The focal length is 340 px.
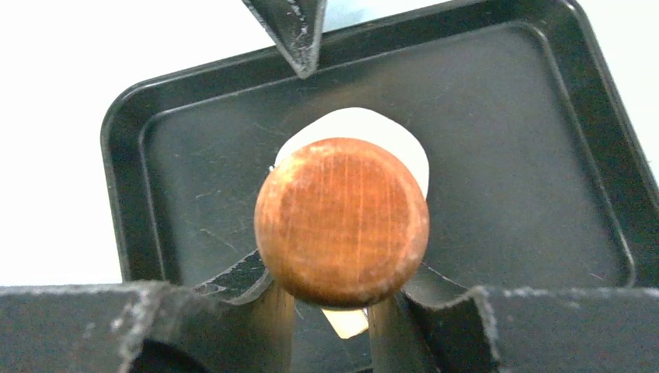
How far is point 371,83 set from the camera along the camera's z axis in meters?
0.25

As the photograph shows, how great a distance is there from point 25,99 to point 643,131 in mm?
465

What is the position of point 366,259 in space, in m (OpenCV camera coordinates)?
(0.007, 0.015, 0.073)

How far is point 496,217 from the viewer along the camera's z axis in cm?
23.2

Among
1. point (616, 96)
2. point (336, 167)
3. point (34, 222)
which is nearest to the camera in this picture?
point (336, 167)

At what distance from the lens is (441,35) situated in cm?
24.9

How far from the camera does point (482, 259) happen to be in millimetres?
228

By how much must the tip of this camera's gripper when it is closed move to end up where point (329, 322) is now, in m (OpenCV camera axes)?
(-0.001, 0.073, 0.074)

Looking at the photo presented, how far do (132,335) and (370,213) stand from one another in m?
0.05

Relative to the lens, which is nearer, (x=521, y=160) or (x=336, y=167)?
(x=336, y=167)

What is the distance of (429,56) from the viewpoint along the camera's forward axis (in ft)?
0.82

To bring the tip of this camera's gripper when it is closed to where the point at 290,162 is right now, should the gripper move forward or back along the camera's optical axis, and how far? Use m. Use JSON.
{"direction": "back", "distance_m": 0.068}

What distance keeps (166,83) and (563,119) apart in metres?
0.28

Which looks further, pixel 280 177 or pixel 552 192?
pixel 552 192

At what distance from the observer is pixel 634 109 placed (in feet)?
0.79

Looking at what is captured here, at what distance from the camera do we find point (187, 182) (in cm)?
24.4

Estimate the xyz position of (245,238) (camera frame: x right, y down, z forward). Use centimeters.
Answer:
(-6.1, 3.6, 23.6)

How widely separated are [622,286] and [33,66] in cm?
46.3

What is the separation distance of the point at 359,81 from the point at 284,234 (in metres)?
0.20

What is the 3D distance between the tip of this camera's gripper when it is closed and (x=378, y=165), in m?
0.07

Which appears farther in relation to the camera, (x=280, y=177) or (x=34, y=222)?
(x=34, y=222)

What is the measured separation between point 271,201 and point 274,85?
19.3cm

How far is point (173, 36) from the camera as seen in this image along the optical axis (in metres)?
0.26

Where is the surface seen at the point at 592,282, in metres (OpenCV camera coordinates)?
(0.176, 0.064, 0.223)

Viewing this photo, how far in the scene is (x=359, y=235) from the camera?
0.07 m

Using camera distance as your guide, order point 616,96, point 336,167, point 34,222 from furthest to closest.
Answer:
point 34,222 > point 616,96 > point 336,167

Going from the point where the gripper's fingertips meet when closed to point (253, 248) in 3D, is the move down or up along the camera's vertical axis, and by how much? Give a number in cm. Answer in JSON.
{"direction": "down", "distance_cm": 2.5}
